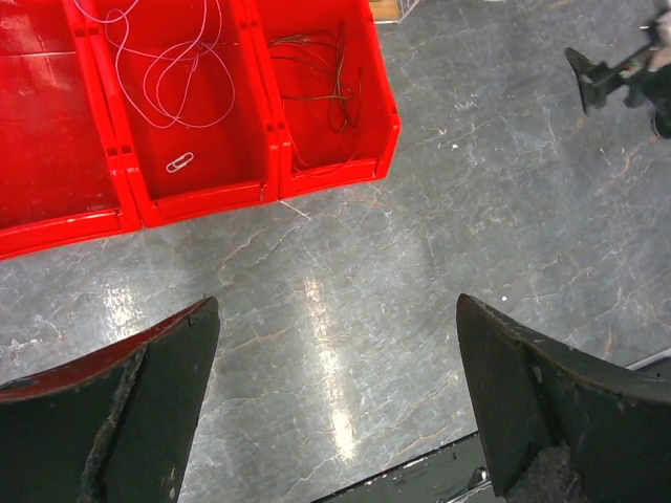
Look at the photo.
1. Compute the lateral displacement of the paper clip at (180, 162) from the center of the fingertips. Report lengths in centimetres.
left 14.9
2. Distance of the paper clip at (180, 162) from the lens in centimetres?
38.7
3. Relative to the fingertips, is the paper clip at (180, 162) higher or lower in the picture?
higher
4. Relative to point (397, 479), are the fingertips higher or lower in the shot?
higher
